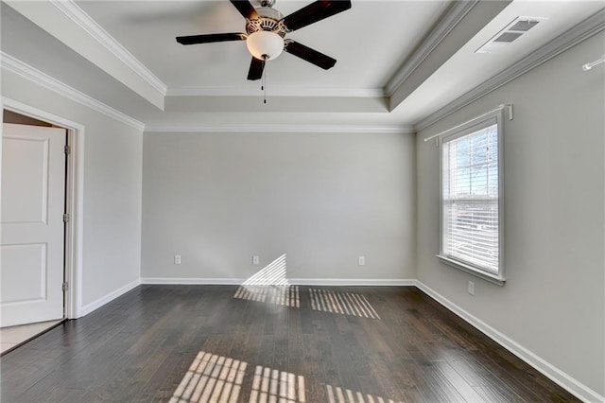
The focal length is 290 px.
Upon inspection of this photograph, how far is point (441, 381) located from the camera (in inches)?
81.6

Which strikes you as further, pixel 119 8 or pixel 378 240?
pixel 378 240

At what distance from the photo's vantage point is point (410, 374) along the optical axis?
2160 mm

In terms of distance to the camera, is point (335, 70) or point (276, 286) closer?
point (335, 70)

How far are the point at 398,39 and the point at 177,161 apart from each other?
342 centimetres

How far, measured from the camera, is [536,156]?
2.25m

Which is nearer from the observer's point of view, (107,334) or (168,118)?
(107,334)

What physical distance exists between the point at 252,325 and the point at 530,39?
10.9 ft

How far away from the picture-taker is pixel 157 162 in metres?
4.40

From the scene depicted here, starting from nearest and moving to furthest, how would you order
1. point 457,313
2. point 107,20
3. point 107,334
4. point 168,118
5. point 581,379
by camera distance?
1. point 581,379
2. point 107,20
3. point 107,334
4. point 457,313
5. point 168,118

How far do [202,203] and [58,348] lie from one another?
235 centimetres

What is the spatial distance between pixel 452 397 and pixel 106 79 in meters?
3.85

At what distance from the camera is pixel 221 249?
439cm

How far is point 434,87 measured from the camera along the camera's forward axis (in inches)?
115

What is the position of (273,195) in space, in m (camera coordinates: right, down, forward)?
(-0.44, -0.09, 4.41)

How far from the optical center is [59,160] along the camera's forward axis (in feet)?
10.1

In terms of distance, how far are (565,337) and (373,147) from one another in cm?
309

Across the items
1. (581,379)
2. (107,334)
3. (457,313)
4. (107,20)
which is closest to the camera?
(581,379)

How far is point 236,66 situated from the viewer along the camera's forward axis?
3123mm

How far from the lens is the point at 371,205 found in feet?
14.5

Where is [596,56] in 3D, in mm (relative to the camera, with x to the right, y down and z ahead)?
(1844, -912, 1812)

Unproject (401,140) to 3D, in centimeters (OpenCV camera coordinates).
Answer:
(152, -94, 444)

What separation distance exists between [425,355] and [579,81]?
2.29m
